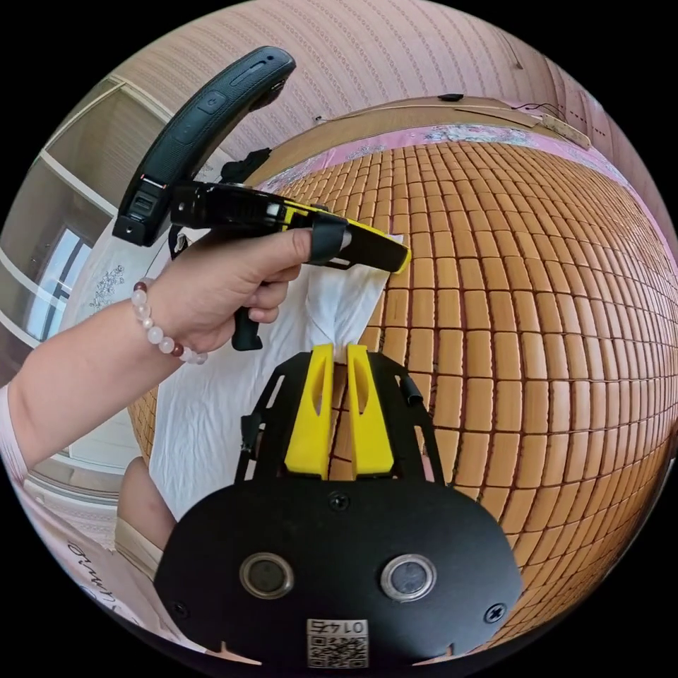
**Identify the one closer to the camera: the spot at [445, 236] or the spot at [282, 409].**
The spot at [282, 409].

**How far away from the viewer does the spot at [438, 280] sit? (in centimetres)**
15.4 centimetres.

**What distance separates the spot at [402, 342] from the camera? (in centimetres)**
15.0 centimetres.

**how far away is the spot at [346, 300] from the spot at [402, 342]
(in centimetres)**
6.8 centimetres.

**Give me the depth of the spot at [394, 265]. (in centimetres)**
15.1 centimetres.

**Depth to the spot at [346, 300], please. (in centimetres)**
18.3 centimetres.

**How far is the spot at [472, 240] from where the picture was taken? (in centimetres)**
15.0 centimetres.

